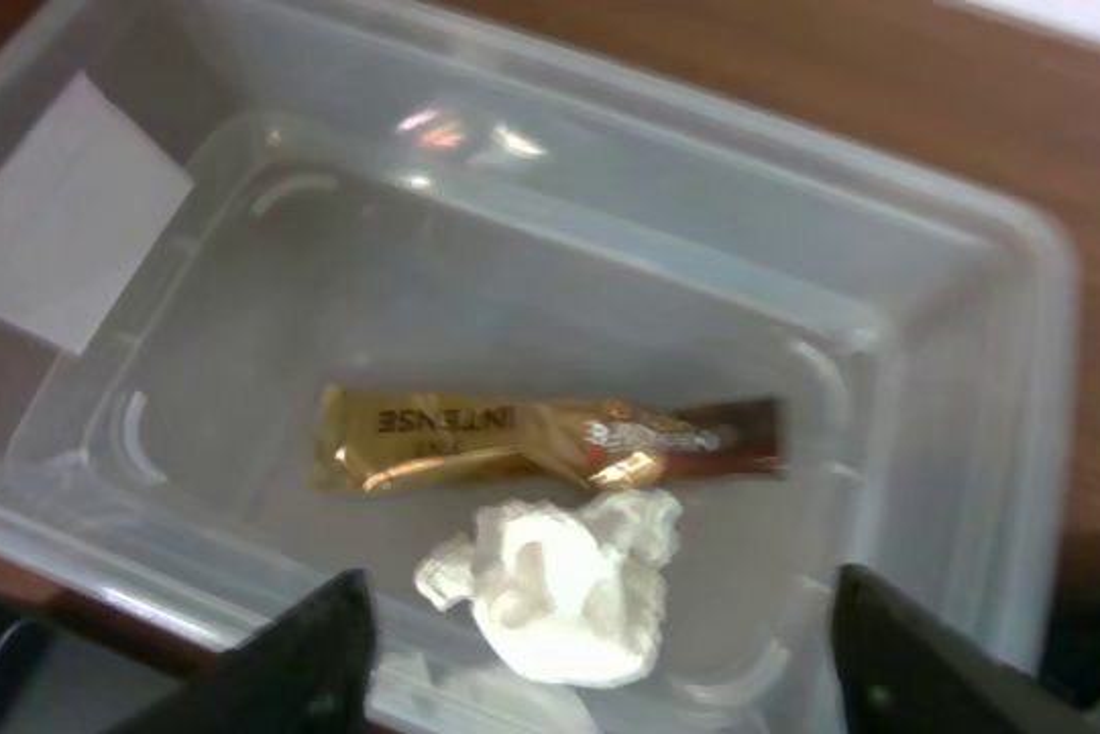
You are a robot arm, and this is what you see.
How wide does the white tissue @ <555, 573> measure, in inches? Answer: Roughly 3 in
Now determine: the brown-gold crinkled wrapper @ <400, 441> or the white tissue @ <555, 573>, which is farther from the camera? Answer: The brown-gold crinkled wrapper
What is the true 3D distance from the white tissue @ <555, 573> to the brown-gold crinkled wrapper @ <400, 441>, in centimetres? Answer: Roughly 9 cm
